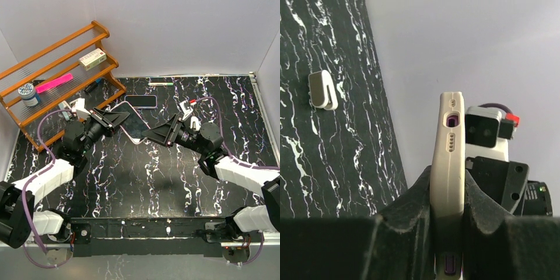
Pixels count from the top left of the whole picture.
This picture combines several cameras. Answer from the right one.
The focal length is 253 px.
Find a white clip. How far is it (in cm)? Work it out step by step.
Location: (322, 90)
Opposite edges: (319, 71), (324, 109)
Apparent size = √((324 - 319)² + (109 - 71)²) = 38 px
True size ≈ 6.4 cm
Distance from the camera = focal length · true size / apparent size = 253 · 6.4 / 38 = 42.6 cm
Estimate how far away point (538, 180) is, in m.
0.74
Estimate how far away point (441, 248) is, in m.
0.10
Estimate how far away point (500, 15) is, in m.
0.71
